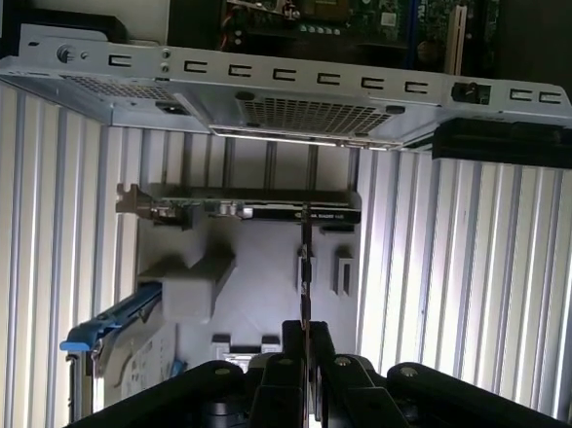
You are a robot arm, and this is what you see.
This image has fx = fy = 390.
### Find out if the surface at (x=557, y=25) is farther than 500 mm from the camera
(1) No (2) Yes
1

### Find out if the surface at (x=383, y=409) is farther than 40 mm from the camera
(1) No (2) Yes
2

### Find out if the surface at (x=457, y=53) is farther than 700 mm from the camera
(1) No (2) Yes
1

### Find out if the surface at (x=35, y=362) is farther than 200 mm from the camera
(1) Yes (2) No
1

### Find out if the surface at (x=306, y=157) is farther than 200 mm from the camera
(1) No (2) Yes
2

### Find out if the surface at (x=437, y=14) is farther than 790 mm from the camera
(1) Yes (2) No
2

